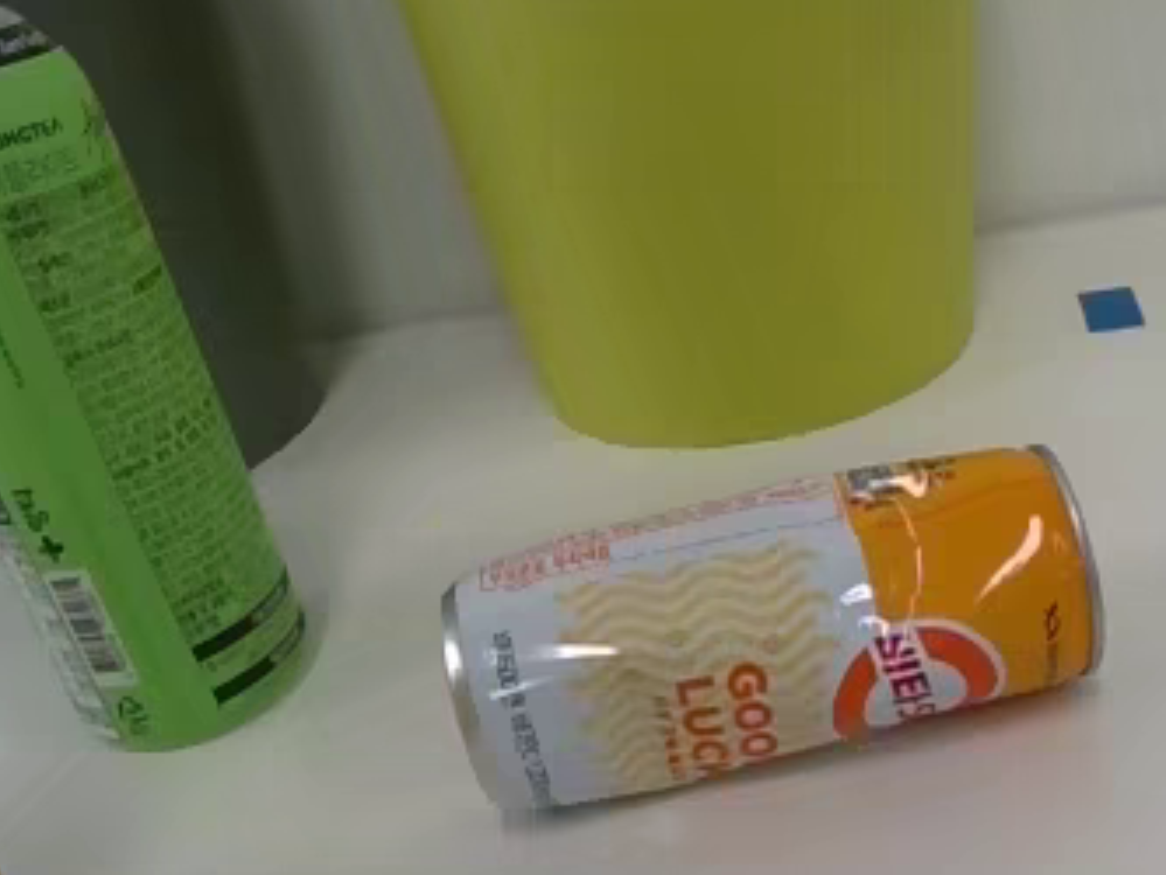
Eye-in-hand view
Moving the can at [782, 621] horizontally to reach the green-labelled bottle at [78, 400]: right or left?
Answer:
Left.
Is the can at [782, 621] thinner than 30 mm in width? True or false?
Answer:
False.
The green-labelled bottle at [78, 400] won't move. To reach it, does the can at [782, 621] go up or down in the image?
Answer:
Up.
